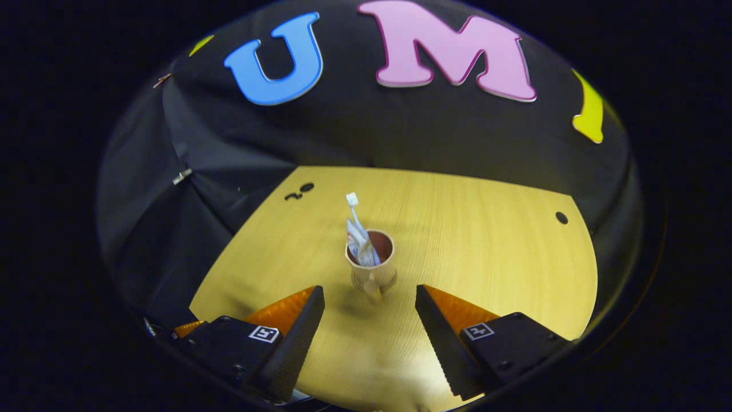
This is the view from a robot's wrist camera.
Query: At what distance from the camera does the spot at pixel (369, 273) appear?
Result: 24.6 cm
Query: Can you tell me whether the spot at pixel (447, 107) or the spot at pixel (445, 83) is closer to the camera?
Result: the spot at pixel (445, 83)
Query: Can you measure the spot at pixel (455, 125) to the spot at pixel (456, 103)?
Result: 6.7 cm
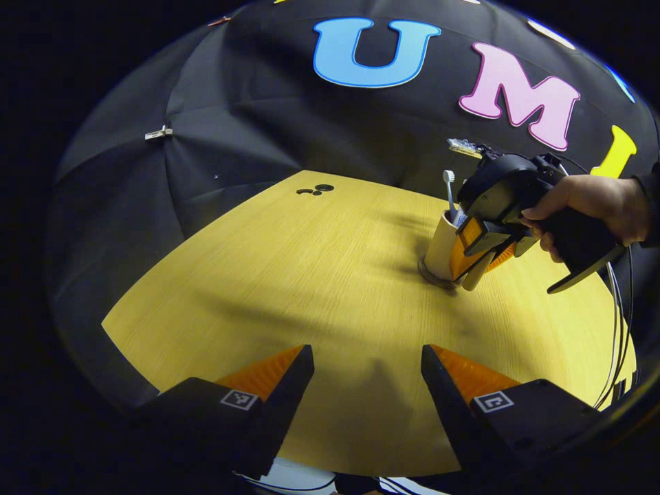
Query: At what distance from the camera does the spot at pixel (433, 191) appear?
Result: 60.3 cm
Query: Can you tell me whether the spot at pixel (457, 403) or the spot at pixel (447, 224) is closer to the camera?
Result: the spot at pixel (457, 403)
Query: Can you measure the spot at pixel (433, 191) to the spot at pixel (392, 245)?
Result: 35.1 cm
